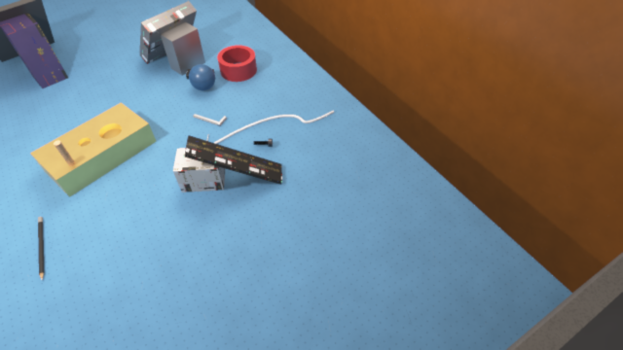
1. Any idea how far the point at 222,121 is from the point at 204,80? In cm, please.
12.8 cm.
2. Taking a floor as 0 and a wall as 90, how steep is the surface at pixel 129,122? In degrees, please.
0°.
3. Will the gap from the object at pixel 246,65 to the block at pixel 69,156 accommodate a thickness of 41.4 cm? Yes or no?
No.
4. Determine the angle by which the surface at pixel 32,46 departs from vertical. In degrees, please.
0°.
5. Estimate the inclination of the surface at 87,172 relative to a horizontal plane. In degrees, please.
90°.
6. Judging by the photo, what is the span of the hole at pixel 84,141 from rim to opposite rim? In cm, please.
2.5 cm.
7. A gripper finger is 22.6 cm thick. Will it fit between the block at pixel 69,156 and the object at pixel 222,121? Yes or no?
No.
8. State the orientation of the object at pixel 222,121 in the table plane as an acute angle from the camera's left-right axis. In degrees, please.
24°.
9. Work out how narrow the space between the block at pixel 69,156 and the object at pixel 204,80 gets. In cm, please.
16.9 cm.
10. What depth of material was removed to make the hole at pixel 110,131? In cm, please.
1.5 cm.
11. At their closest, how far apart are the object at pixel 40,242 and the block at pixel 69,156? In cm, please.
6.1 cm.
